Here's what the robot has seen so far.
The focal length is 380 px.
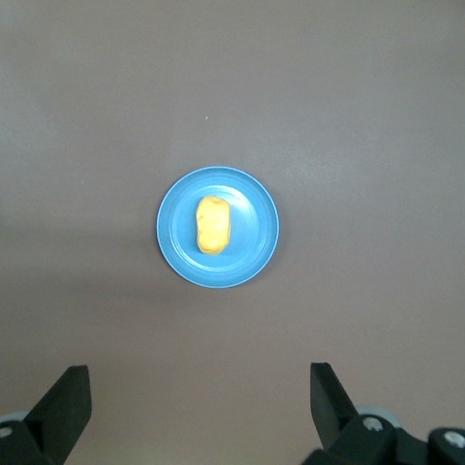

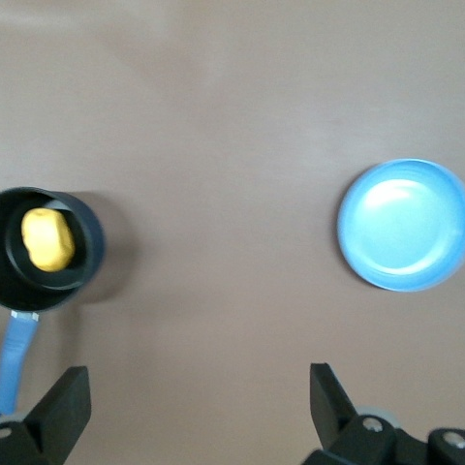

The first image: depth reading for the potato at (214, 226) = 22 in.
